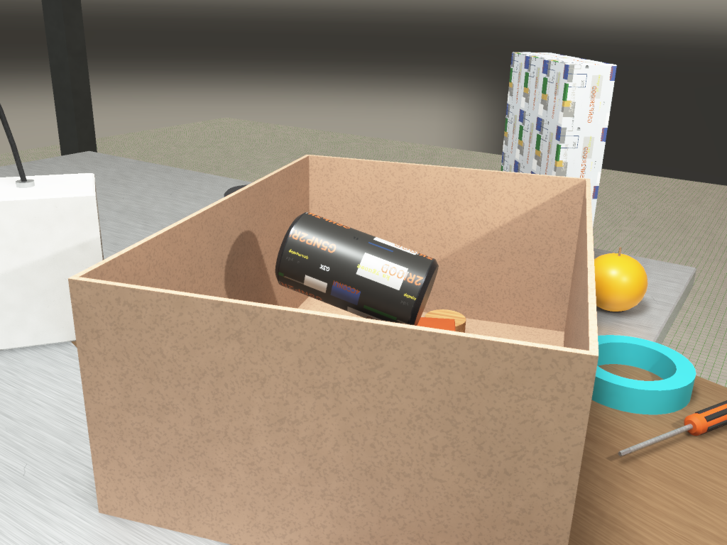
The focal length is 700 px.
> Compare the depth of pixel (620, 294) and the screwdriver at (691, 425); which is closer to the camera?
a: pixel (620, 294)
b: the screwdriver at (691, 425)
b
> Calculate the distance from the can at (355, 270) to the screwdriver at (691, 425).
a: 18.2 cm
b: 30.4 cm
b
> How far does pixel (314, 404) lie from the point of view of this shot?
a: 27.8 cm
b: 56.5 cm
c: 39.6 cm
c
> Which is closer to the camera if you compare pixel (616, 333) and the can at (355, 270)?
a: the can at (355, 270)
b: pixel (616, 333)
a
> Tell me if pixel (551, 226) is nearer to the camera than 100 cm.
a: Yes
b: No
a
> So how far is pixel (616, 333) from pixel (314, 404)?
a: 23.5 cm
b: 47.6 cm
b
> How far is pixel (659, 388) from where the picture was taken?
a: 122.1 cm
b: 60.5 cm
b
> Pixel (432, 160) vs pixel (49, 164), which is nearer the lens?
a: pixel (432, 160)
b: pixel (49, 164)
b
